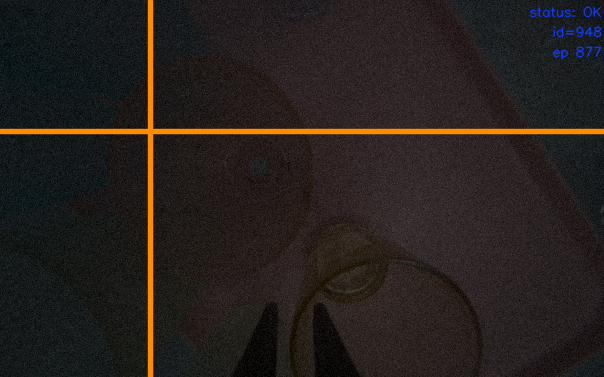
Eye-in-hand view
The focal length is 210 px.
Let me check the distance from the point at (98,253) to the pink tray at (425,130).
They're about 180 mm apart.
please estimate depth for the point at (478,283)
Its depth is about 157 mm.
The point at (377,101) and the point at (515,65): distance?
Roughly 92 mm.
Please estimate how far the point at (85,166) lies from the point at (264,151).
Approximately 101 mm.
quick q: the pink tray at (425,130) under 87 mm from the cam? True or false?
False.
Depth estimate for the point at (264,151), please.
It's roughly 150 mm from the lens.
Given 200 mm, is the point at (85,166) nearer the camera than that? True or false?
True.
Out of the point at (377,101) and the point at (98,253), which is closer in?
The point at (98,253) is in front.
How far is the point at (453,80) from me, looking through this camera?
The camera is 139 mm from the point at (453,80).
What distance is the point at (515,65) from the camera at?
The depth is 139 mm.
